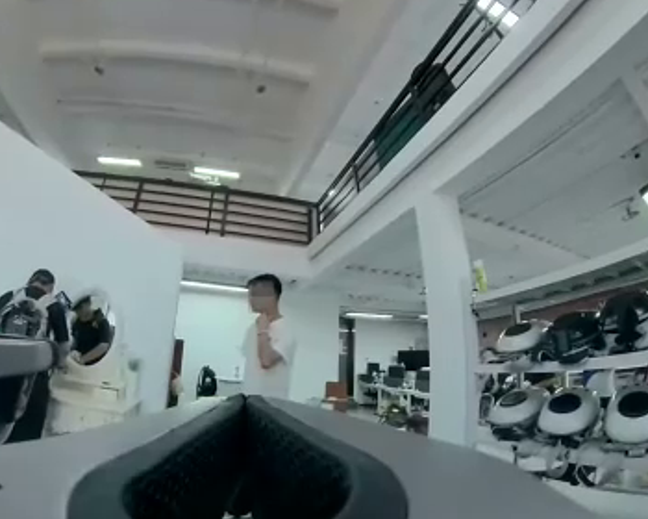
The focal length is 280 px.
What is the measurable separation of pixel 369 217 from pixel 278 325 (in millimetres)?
1687

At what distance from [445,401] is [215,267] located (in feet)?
10.824

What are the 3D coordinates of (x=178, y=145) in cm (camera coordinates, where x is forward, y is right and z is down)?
(651.4, -379.9, -315.6)

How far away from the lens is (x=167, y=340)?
1985mm

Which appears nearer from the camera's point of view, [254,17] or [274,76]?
[254,17]

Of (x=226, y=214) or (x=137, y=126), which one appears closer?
(x=226, y=214)

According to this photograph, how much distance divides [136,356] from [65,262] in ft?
3.448

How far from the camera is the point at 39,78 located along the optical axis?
3334 millimetres

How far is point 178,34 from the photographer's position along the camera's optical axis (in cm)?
394.5

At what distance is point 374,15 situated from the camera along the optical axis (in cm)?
327.6

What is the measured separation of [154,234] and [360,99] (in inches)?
220.95

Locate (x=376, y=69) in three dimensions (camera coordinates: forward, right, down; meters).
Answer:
(5.241, 1.247, -3.855)

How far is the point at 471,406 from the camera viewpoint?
166.2cm

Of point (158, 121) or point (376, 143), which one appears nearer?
point (376, 143)

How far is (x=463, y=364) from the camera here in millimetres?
1738

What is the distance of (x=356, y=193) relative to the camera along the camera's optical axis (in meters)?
3.833

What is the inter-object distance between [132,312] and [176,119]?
5791mm

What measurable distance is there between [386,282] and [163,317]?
12.768ft

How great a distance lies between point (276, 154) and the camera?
7.399 meters

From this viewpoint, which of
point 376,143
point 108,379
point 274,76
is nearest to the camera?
point 108,379

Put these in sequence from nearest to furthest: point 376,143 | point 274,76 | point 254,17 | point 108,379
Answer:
1. point 108,379
2. point 376,143
3. point 254,17
4. point 274,76

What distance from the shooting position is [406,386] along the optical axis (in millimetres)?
6348

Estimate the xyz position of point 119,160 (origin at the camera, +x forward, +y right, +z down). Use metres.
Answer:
(6.060, -5.480, -2.827)
